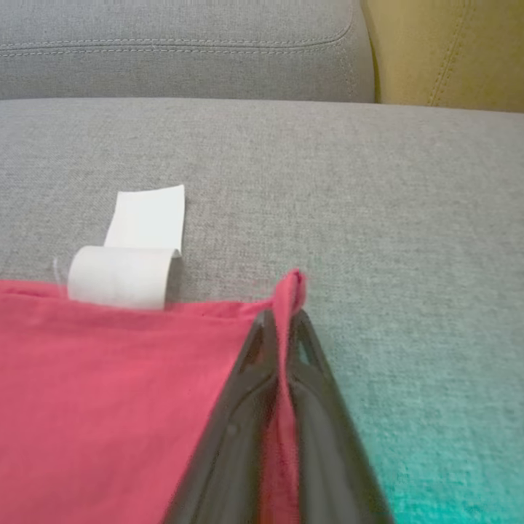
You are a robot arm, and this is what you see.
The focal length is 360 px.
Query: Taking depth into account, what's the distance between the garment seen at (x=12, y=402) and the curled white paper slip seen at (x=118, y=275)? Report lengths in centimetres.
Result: I'd say 4.1 cm.
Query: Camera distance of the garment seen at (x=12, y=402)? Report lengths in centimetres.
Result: I'd say 8.7 cm.
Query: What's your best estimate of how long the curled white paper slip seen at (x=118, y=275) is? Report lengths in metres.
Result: I make the curled white paper slip seen at (x=118, y=275) about 0.029 m.
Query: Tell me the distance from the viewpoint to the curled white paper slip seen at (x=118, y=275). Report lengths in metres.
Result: That's 0.104 m.
